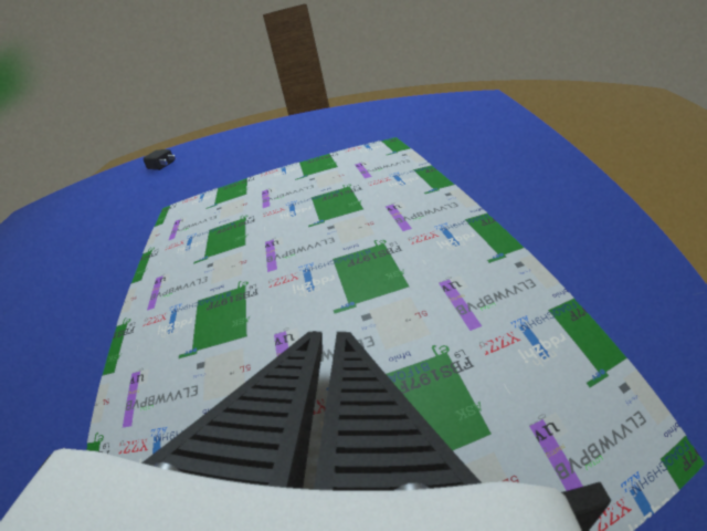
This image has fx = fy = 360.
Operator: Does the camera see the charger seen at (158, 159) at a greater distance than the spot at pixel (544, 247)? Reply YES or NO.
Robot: YES.
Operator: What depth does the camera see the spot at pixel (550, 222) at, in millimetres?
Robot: About 164 millimetres.
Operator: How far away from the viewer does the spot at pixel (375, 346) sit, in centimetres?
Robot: About 13 centimetres.
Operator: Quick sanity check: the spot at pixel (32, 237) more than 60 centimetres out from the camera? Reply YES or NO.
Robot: NO.
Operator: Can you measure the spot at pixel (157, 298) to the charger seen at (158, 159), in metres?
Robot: About 0.27 metres.
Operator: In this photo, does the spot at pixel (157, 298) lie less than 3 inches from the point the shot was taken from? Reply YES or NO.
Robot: NO.
